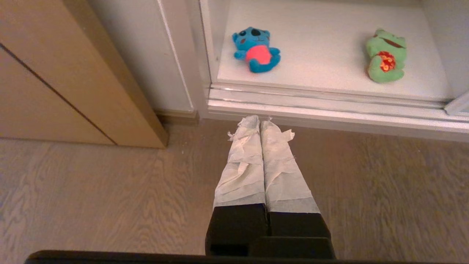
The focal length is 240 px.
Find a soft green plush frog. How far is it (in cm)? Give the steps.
Location: (386, 47)
Opposite edges: (386, 31), (386, 81)
Apparent size = 81 − 31 = 50 px
Real size ≈ 17.0 cm
Distance from the camera = focal length × real size / apparent size = 240 × 17.0 / 50 = 81.6 cm
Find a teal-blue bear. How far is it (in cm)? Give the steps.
Location: (261, 56)
Opposite edges: (243, 30), (267, 71)
Apparent size = √((267 − 243)² + (71 − 30)²) = 48 px
Real size ≈ 16.4 cm
Distance from the camera = focal length × real size / apparent size = 240 × 16.4 / 48 = 82.0 cm
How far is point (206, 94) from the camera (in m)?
0.732
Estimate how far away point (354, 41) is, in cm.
87.0
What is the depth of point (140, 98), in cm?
55.5
